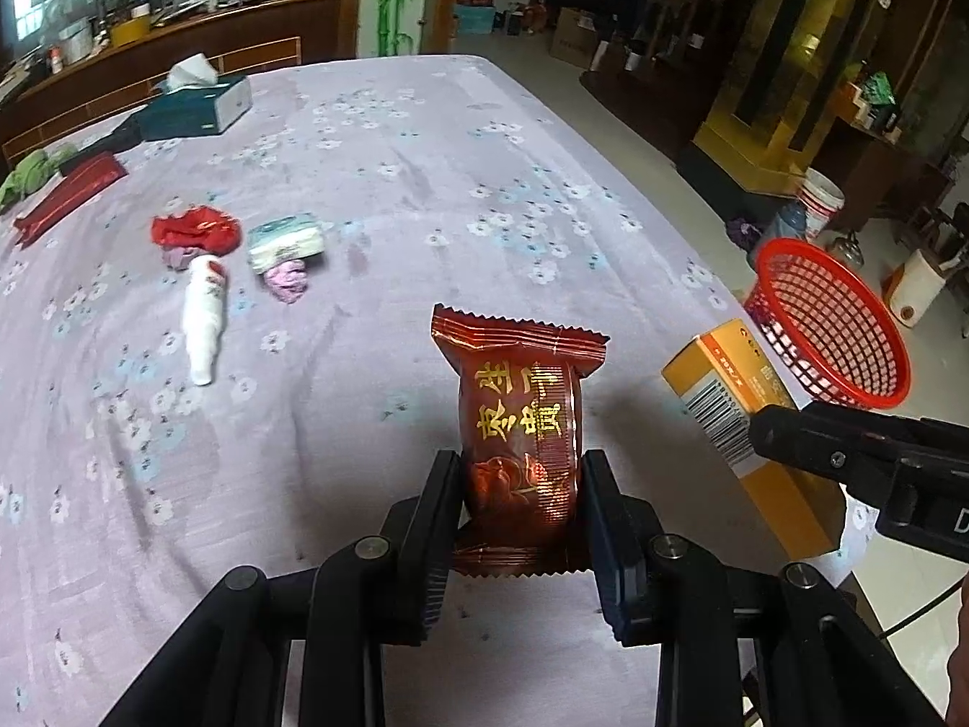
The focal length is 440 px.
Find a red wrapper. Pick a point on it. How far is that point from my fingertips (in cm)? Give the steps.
Where the fingertips would meet: pixel (520, 463), depth ≈ 13.1 cm
Red wrapper: pixel (522, 371), depth ≈ 11.4 cm
Ahead = object depth − fingertip depth = 11.4 − 13.1 = -1.7 cm
Right of the fingertips ≈ 0.0 cm
Down from the fingertips ≈ -2.9 cm
Total distance = √(ahead² + right² + down²) = √((-1.7)² + 0.0² + (-2.9)²) = 3.4 cm
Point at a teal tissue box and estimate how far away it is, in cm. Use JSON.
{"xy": [185, 113], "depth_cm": 37.3}
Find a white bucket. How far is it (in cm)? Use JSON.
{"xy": [822, 198], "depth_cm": 184.3}
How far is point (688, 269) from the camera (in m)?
0.360
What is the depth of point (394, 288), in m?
0.299
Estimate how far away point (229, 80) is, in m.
0.398
